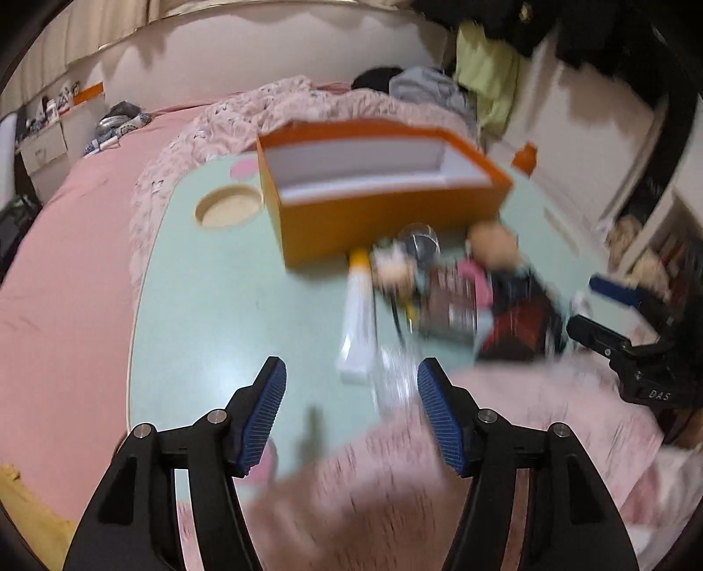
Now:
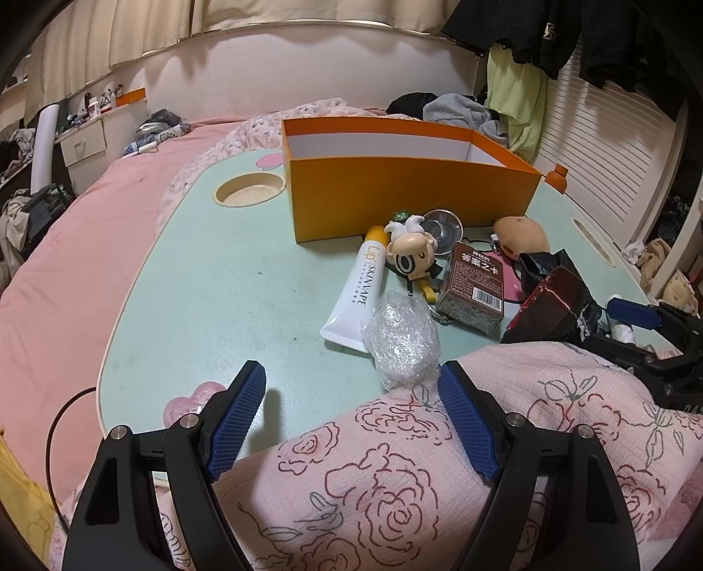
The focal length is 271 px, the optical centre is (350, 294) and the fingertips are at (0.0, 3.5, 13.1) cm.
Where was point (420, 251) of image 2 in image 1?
[403, 281]
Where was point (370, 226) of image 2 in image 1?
[354, 248]
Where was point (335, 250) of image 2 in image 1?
[322, 272]
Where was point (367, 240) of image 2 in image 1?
[353, 266]
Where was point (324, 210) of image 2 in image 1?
[311, 241]
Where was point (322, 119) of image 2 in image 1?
[297, 133]
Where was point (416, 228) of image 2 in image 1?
[399, 258]
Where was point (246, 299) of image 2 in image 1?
[251, 335]
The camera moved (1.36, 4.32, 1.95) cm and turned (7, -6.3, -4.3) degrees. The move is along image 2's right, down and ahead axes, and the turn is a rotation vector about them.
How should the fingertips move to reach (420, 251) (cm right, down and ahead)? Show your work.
In image 1: (403, 281)
Lens distortion: small
With the camera's turn undone = (403, 281) rotated by (-7, 6.3, 4.3) degrees = (435, 320)
Disparity in y = 320 − 251 = 69 px
Pixels from centre = 320 − 294 = 26 px
Depth = (focal length × move down − pixels from centre × move ahead) ÷ disparity = (271 × 4.32 − 26 × 1.95) ÷ 69 = (1170.72 − 50.7) ÷ 69 = 1120.02 ÷ 69 = 16.2 cm
Right of the camera ≈ 4.3 cm
Down from the camera ≈ -2.7 cm
Offset = (right, down, depth) − fingertips = (4.3, -2.7, 16.2) − (0.0, 3.5, 13.1) = (4.3, -6.2, 3.1) cm
Between the fingers? no
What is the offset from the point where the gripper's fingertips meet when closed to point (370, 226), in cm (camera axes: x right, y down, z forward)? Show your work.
In image 1: (354, 248)
Lens distortion: small
With the camera's turn undone = (354, 248) rotated by (-7, 6.3, 4.3) degrees = (386, 283)
Disparity in y = 283 − 226 = 57 px
Pixels from centre = 283 − 294 = -11 px
Depth = (focal length × move down − pixels from centre × move ahead) ÷ disparity = (271 × 4.32 − (-11) × 1.95) ÷ 57 = (1170.72 − (-21.45)) ÷ 57 = 1192.17 ÷ 57 = 20.9 cm
Right of the camera ≈ 1.6 cm
Down from the camera ≈ -5.4 cm
Offset = (right, down, depth) − fingertips = (1.6, -5.4, 20.9) − (0.0, 3.5, 13.1) = (1.6, -8.9, 7.8) cm
Between the fingers? no
